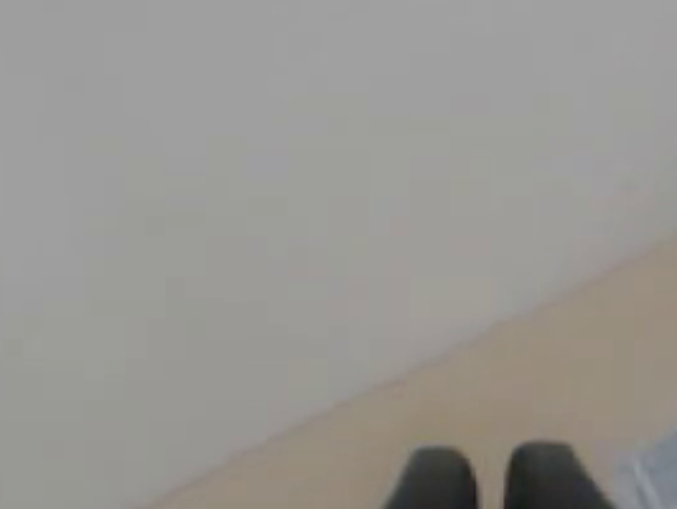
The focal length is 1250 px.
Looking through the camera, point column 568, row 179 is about 69.0 cm away.
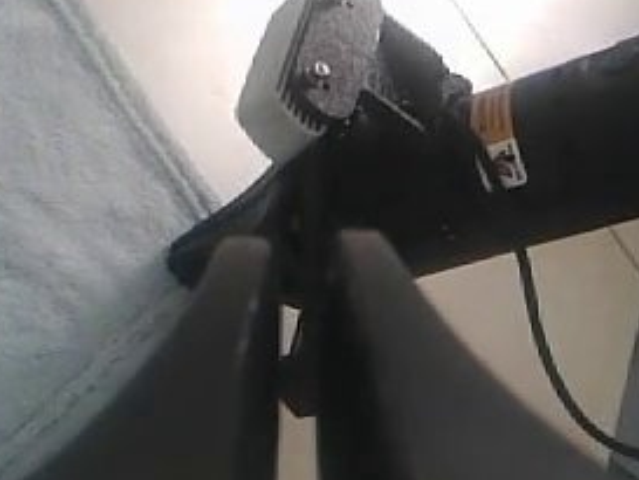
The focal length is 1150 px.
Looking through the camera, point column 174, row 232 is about 48.3 cm away.
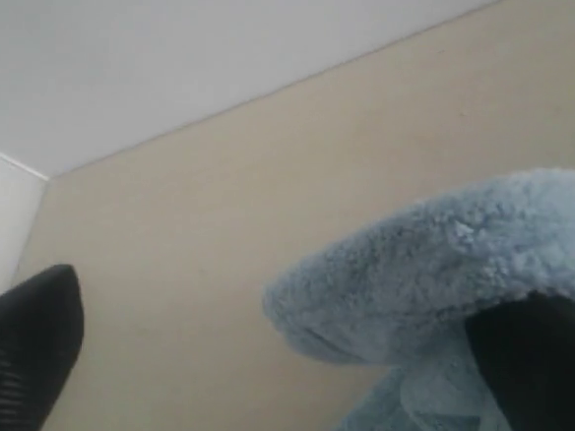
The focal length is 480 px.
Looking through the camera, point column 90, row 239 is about 47.1 cm away.
